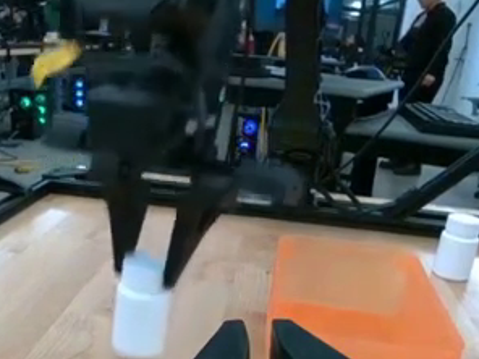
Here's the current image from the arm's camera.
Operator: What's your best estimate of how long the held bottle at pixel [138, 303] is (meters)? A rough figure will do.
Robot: about 0.08 meters
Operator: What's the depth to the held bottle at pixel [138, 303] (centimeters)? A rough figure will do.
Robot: about 38 centimeters
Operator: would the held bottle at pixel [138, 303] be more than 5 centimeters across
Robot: no
